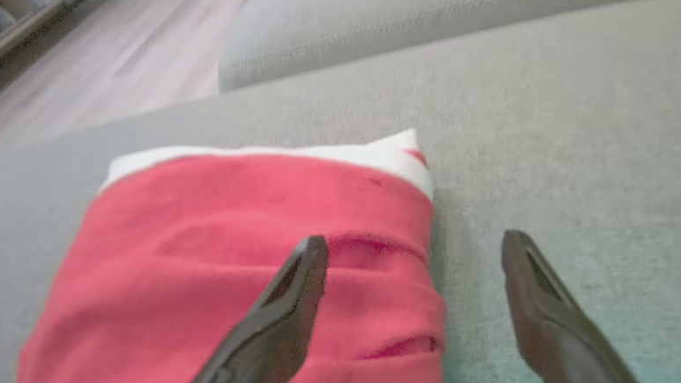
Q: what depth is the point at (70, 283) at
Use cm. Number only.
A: 15.1
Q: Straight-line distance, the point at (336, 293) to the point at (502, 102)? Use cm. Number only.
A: 15.8
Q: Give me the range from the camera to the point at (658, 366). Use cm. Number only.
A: 11.4
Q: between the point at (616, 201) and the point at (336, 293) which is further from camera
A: point at (616, 201)
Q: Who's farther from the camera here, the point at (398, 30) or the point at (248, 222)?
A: point at (398, 30)
